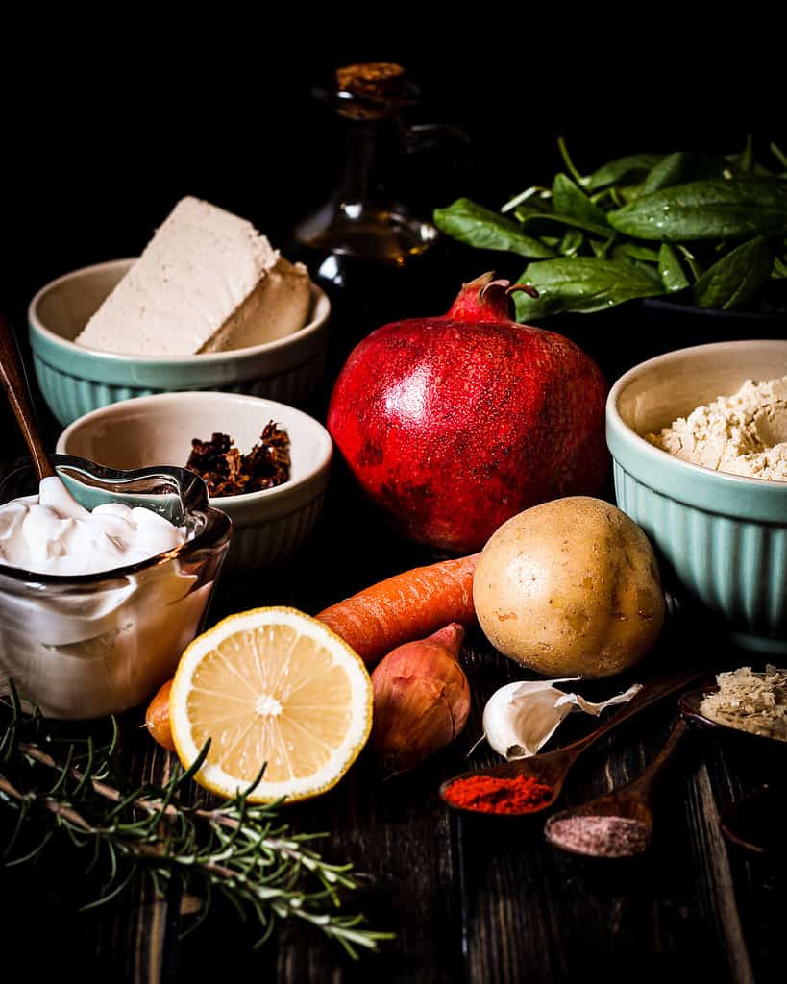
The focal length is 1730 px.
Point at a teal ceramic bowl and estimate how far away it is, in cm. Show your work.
Position in the image: (155, 375)
Edges: (31, 342), (323, 369)
Size in pixels = √((323 - 31)² + (369 - 342)²) = 293 px
Real size ≈ 11.5 cm
Depth = focal length · real size / size in pixels = 1730 · 11.5 / 293 = 67.9 cm
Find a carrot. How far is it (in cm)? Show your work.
Position in the image: (381, 619)
Edges: (148, 723), (472, 578)
Size in pixels = √((472 - 148)² + (723 - 578)²) = 355 px
Real size ≈ 12.3 cm
Depth = focal length · real size / size in pixels = 1730 · 12.3 / 355 = 59.9 cm
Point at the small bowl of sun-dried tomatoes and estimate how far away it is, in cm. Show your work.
Position in the image: (226, 457)
Edges: (85, 414), (321, 499)
Size in pixels = √((321 - 85)² + (499 - 414)²) = 251 px
Real size ≈ 9.2 cm
Depth = focal length · real size / size in pixels = 1730 · 9.2 / 251 = 63.4 cm
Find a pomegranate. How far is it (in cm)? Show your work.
Position in the image: (469, 419)
Edges: (328, 427), (603, 409)
Size in pixels = √((603 - 328)² + (427 - 409)²) = 276 px
Real size ≈ 10.0 cm
Depth = focal length · real size / size in pixels = 1730 · 10.0 / 276 = 62.7 cm
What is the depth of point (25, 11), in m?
0.751
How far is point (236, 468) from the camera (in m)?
0.621
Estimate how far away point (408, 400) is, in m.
0.627
